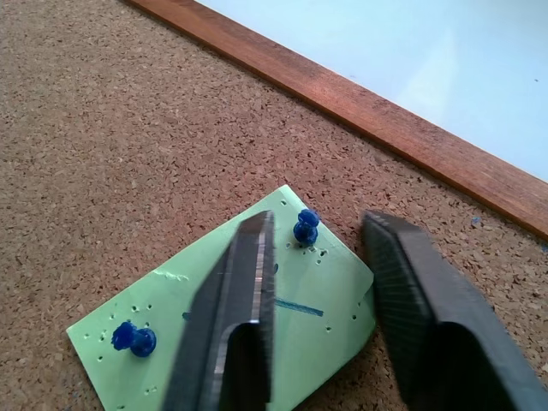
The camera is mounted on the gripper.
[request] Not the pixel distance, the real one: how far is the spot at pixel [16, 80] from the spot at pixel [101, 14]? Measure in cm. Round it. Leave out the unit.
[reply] 5
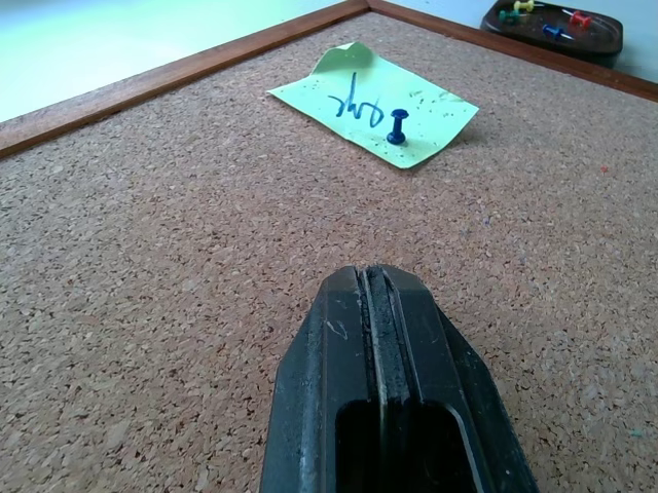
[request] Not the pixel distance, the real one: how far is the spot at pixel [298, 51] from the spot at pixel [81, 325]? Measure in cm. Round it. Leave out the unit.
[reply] 18
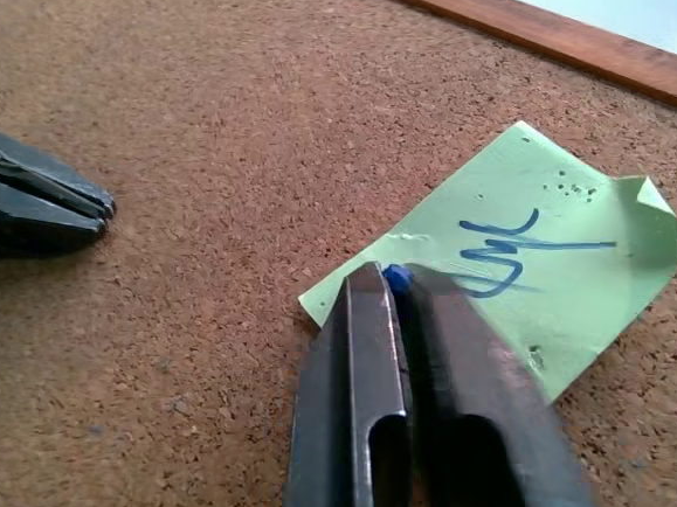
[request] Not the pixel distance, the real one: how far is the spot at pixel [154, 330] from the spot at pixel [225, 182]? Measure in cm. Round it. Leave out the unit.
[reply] 5
